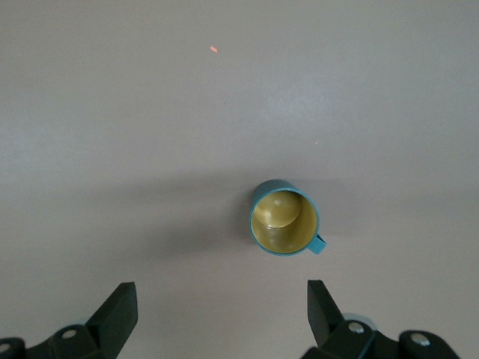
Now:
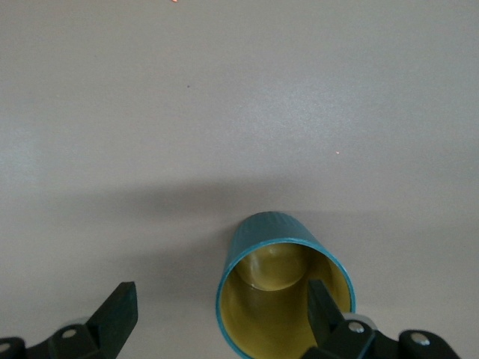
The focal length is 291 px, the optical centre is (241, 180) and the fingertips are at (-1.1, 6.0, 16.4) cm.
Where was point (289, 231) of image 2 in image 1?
[287, 185]
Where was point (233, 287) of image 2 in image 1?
[256, 225]
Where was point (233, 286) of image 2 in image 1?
[256, 224]
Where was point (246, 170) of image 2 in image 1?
[259, 155]
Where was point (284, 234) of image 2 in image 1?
[284, 186]
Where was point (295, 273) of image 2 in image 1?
[291, 215]
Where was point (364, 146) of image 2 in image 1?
[333, 138]
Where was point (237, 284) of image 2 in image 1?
[256, 221]
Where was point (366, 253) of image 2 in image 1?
[334, 203]
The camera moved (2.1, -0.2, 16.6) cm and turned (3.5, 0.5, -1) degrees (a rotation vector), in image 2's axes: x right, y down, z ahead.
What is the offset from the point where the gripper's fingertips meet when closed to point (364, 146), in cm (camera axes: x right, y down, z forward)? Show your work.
In image 1: (333, 138)
Lens distortion: small
Without the rotation = (333, 138) rotated by (-3.5, -0.5, 1) degrees = (330, 158)
Disparity in x = 330 - 364 = -34 px
Pixels from centre = 330 - 241 = 89 px
Depth = (focal length × move right - pixels from centre × move ahead) / disparity = (291 × 2.1 - 89 × 16.6) / (-34) = (611.1 - 1477.4) / (-34) = -866.3 / (-34) = 25.5 cm
Right of the camera = (x - centre x) × depth / focal length = (364 - 241) × 25.5 / 291 = 10.8 cm
Down from the camera = (y - centre y) × depth / focal length = (146 - 180) × 25.5 / 291 = -3.0 cm
Offset = (right, down, depth) - fingertips = (10.8, -3.0, 25.5) - (-1.1, 6.0, 16.4) = (11.9, -9.0, 9.1) cm
Between the fingers? no
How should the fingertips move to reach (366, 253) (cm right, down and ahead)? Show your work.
In image 1: (334, 203)
Lens distortion: small
Without the rotation = (334, 203) rotated by (-3.5, -0.5, 1) degrees = (331, 223)
Disparity in x = 331 - 366 = -35 px
Pixels from centre = 331 - 241 = 90 px
Depth = (focal length × move right - pixels from centre × move ahead) / disparity = (291 × 2.1 - 90 × 16.6) / (-35) = (611.1 - 1494) / (-35) = -882.9 / (-35) = 25.2 cm
Right of the camera = (x - centre x) × depth / focal length = (366 - 241) × 25.2 / 291 = 10.8 cm
Down from the camera = (y - centre y) × depth / focal length = (253 - 180) × 25.2 / 291 = 6.3 cm
Offset = (right, down, depth) - fingertips = (10.8, 6.3, 25.2) - (-1.1, 6.0, 16.4) = (11.9, 0.3, 8.8) cm
Between the fingers? no
